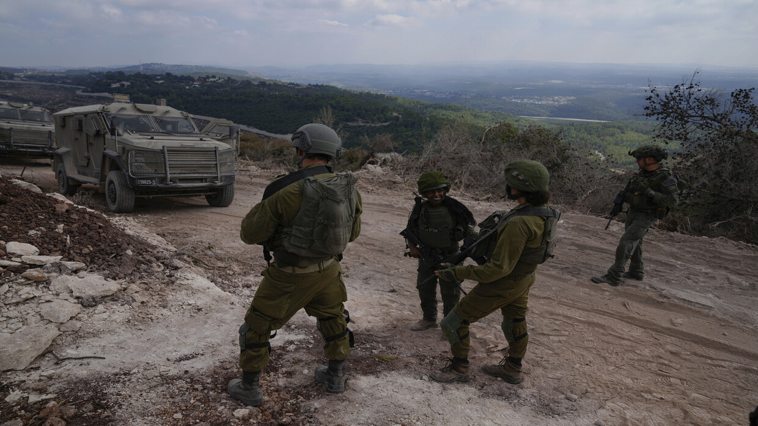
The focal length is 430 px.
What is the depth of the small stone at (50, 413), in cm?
230.7
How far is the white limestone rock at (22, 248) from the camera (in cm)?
379.3
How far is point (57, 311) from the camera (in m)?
3.281
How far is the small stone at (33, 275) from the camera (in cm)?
350.4
